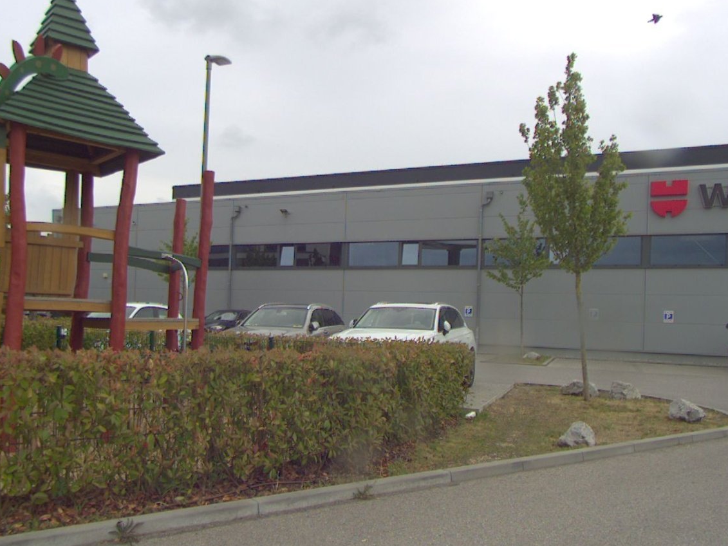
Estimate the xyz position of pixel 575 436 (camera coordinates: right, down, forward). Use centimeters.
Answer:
(237, 179, 744)

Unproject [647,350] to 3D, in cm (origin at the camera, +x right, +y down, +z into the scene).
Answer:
(1041, 282, 2498)

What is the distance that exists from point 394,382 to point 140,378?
299 centimetres

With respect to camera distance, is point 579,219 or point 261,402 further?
point 579,219

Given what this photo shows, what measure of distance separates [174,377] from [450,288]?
23433 mm

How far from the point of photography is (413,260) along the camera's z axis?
92.3ft

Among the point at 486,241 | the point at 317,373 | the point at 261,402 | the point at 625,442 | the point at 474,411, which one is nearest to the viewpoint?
the point at 261,402

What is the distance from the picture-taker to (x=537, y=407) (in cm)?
1038

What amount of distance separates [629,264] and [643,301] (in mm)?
1426

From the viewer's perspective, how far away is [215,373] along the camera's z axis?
180 inches

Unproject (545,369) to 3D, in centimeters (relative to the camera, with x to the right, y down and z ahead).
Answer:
(465, 244, 1707)

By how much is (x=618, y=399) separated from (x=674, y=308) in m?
15.3

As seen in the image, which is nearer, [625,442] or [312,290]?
[625,442]

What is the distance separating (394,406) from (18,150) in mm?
5353

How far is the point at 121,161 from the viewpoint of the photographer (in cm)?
716

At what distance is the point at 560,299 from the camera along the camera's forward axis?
26034mm

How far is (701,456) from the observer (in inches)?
285

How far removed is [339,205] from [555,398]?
19335mm

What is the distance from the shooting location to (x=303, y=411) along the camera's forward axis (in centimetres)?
525

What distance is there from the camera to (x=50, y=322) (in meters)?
12.1

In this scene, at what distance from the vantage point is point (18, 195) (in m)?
6.22

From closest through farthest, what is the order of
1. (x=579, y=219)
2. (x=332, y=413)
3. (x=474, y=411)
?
(x=332, y=413), (x=474, y=411), (x=579, y=219)

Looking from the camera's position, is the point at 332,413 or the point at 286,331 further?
the point at 286,331
